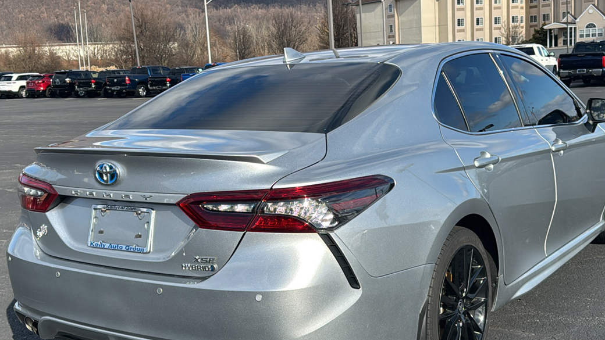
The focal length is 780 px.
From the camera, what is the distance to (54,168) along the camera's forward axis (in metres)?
3.55

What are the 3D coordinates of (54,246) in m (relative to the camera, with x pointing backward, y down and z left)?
(-3.50, 0.34, 1.12)

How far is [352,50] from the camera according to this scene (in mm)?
4573

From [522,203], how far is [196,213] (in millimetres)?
1972

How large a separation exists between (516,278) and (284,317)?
5.86 ft

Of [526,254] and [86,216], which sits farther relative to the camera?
[526,254]

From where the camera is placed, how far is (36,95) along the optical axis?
5474 cm

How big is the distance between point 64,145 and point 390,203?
1560 millimetres

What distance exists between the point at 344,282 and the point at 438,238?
57 cm

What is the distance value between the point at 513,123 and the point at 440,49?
0.61 metres

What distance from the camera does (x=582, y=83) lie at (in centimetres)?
3759

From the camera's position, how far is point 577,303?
15.9ft

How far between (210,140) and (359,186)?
69cm

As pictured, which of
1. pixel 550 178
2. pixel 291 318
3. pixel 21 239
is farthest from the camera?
pixel 550 178

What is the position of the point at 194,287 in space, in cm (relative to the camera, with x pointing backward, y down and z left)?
(-301, 46, 42)

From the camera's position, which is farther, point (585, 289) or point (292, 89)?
point (585, 289)

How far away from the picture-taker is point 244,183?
2.95 metres

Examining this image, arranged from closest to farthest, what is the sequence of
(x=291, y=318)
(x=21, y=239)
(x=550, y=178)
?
(x=291, y=318)
(x=21, y=239)
(x=550, y=178)

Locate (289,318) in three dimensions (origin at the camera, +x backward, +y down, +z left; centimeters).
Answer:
(-291, 56, 5)

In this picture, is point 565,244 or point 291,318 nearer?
point 291,318

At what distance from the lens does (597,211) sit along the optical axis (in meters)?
5.46

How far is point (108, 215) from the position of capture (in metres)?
3.30

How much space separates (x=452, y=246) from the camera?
349 cm
